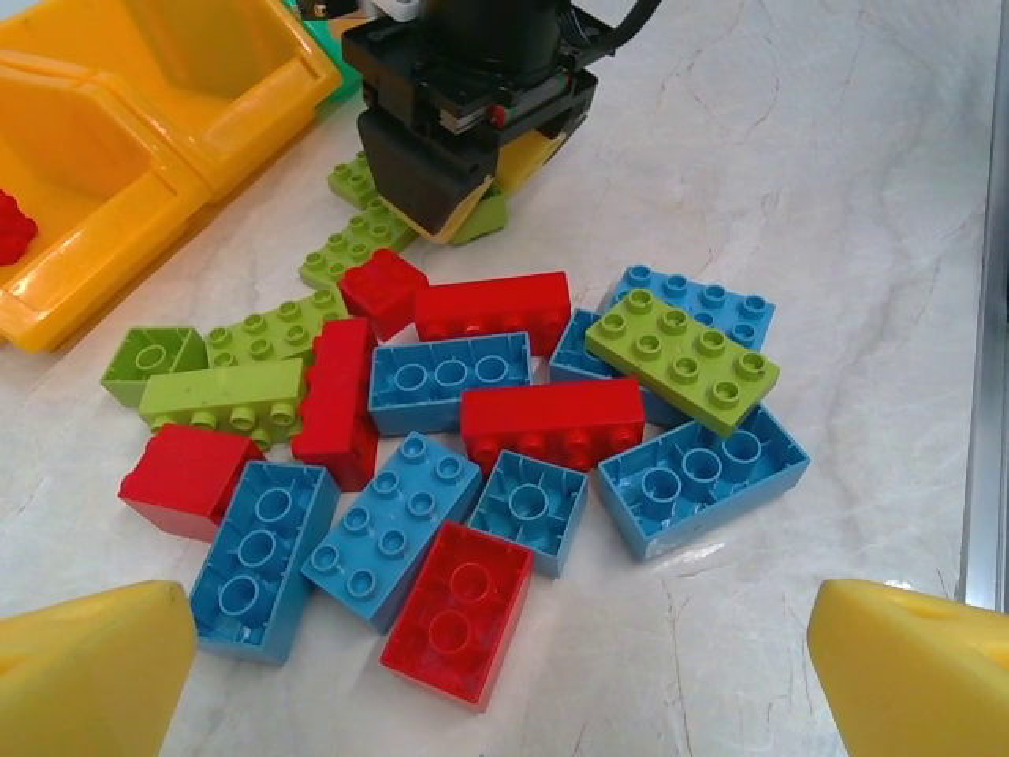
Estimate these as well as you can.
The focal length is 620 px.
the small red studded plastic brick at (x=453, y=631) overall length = 4.7 cm
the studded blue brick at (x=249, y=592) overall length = 6.4 cm
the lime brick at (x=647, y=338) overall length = 6.1 cm
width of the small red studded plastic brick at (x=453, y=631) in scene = 3.3 cm
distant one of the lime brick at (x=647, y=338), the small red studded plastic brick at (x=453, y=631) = The lime brick
